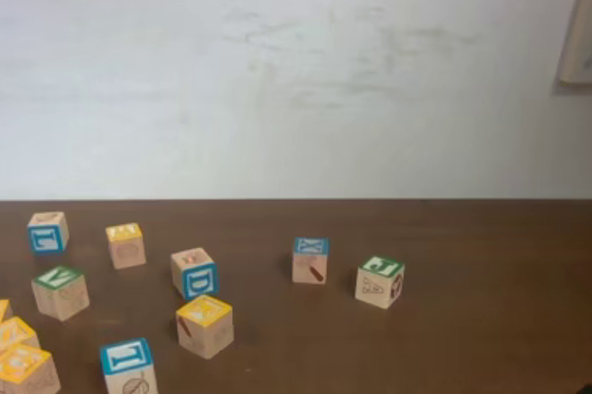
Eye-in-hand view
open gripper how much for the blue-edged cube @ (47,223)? 1.4 inches or so.
